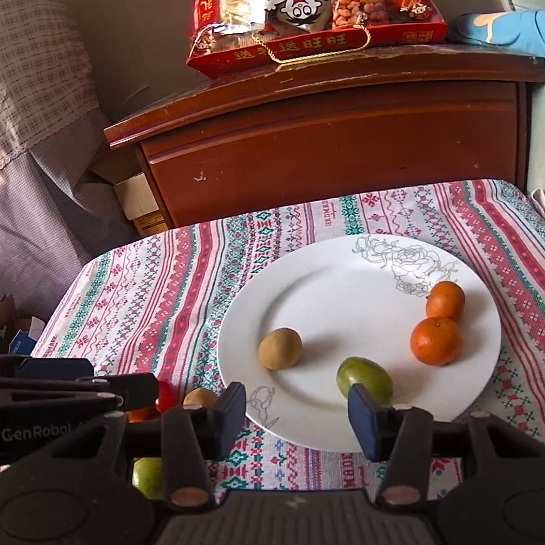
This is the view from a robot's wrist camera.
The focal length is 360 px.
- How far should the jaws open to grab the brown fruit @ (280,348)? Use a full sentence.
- The brown fruit @ (280,348) has a width of 3.2 centimetres.
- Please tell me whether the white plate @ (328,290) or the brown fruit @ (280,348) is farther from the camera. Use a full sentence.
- Of the white plate @ (328,290) and the brown fruit @ (280,348), the camera is farther from the white plate.
